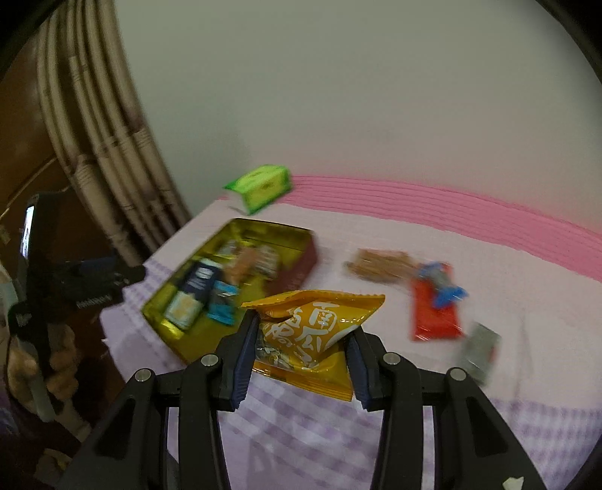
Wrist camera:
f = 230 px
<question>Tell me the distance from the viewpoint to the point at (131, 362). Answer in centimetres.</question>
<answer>26.9 centimetres</answer>
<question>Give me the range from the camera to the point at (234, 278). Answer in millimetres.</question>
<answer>343 millimetres</answer>
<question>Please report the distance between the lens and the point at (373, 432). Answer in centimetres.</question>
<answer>16.1 centimetres</answer>
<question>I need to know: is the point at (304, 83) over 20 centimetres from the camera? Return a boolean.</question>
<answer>true</answer>
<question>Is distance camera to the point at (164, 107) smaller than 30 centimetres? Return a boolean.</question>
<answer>false</answer>
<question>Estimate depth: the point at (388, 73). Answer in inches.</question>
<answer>12.5 inches</answer>
